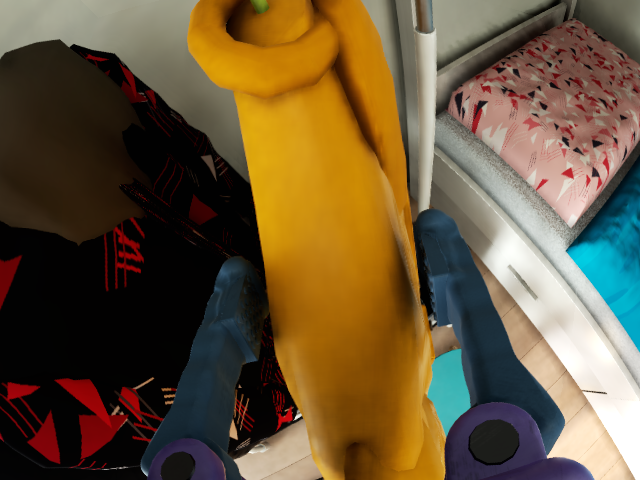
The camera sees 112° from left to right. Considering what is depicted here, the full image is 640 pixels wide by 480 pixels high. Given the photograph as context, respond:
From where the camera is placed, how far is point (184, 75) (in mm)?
532

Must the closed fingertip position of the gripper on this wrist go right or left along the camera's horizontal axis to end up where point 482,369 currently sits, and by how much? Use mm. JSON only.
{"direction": "right", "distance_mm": 28}

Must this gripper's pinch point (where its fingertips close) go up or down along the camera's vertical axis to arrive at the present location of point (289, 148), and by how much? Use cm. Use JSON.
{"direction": "up", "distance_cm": 4.1}

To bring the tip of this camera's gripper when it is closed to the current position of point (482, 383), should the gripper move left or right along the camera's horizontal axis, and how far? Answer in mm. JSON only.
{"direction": "right", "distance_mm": 27}

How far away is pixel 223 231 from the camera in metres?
0.464

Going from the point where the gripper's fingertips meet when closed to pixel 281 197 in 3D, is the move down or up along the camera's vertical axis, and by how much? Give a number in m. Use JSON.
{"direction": "up", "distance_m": 0.025}

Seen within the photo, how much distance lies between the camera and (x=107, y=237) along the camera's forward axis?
0.768ft

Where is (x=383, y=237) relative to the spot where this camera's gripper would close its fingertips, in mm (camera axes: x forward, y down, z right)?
(-25, -11, 15)

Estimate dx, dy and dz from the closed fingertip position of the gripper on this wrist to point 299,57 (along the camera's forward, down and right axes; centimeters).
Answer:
(-4.3, -6.8, -1.3)

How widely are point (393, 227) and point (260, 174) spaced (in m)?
0.054

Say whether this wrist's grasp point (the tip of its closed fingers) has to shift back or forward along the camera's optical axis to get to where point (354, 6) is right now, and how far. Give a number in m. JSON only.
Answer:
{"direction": "back", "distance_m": 0.028}

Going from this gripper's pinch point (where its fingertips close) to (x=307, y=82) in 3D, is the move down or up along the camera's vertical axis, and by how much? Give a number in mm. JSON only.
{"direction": "up", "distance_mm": 63}

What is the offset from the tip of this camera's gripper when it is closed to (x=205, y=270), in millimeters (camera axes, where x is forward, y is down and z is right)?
(244, 26, -145)

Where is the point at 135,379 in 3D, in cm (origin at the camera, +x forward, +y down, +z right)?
(22.4, 11.5, -15.1)

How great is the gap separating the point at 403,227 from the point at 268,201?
0.146 m

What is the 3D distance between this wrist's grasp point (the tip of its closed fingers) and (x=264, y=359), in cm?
40.9

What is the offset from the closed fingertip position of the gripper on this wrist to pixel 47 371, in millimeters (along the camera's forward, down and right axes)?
(17, 77, -188)

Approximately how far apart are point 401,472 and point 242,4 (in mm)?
215

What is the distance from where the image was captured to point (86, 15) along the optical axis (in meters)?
0.334

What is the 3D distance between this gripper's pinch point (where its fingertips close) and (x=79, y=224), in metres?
0.201
